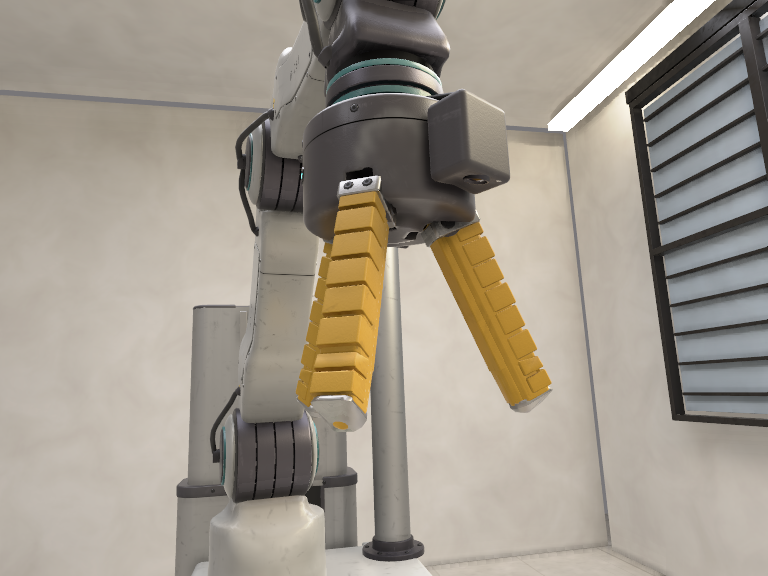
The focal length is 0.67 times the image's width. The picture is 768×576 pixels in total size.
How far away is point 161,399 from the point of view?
3.247 metres

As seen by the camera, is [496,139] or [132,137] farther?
[132,137]

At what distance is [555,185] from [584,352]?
4.340 ft

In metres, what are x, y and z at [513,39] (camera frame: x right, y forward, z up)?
(0.751, 3.019, 1.441)

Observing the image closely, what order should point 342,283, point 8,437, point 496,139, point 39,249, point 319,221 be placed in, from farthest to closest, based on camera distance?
point 39,249 > point 8,437 > point 319,221 > point 496,139 > point 342,283

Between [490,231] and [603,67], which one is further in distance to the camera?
[490,231]

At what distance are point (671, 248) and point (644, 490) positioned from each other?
155.1cm

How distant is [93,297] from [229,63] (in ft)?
5.515

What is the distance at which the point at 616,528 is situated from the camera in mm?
3501

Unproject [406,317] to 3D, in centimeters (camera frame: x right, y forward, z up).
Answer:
(15.9, 367.0, -20.8)

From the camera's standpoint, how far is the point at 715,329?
249.4cm

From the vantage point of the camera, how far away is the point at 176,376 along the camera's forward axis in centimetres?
329.1

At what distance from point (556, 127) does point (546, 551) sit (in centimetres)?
301.6

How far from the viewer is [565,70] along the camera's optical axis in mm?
3341

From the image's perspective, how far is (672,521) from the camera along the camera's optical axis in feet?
9.872

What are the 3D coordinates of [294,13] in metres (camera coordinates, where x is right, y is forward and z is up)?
(-0.472, 2.744, 1.446)

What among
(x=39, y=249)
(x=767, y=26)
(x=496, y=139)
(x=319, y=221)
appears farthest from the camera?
(x=39, y=249)

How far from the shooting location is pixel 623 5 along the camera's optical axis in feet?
9.115

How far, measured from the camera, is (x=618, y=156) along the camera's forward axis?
348.7 centimetres

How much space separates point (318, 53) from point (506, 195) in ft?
12.863

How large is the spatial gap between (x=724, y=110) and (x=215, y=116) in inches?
121.00

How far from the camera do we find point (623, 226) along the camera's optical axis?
343.6 centimetres

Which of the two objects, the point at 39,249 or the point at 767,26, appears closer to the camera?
the point at 767,26
